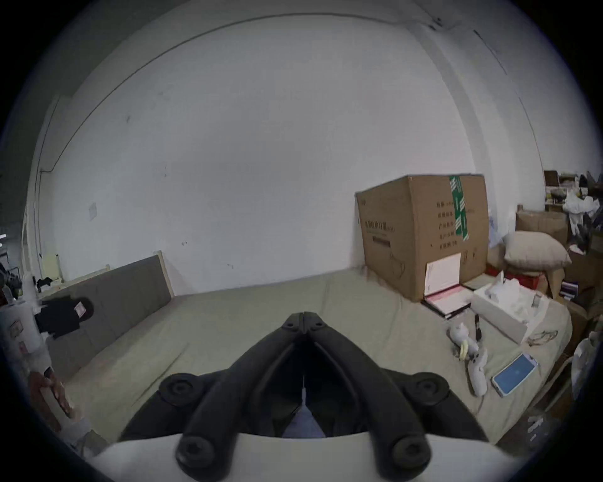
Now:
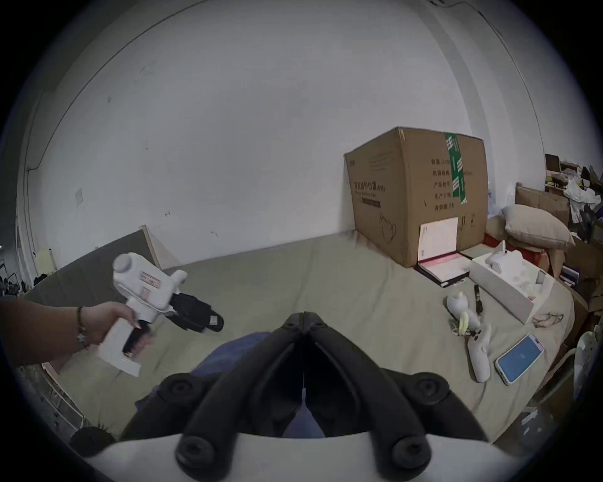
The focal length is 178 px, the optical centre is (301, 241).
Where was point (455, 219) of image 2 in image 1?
[458, 255]
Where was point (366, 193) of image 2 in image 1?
[377, 232]
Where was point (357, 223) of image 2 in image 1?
[367, 259]
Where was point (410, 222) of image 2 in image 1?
[417, 261]
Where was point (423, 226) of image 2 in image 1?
[429, 264]
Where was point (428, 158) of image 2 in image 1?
[434, 202]
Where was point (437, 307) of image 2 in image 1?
[440, 337]
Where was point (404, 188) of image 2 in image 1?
[412, 231]
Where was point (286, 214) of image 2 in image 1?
[301, 250]
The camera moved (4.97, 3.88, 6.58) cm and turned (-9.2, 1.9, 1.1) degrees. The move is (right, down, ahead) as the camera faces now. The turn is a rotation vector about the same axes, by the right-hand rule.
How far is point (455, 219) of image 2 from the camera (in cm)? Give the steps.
Match in image 1: (458, 255)
Lens distortion: too large to triangulate
Depth ≈ 52.4 cm
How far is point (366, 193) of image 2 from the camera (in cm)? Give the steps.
Match in image 1: (377, 232)
Lens distortion: small
Corrected for the turn = (377, 232) rotated by (9.2, -1.9, -1.1) degrees = (371, 202)
Parallax in y = 202 - 193 = 9 px, too small to triangulate
Depth ≈ 84.3 cm
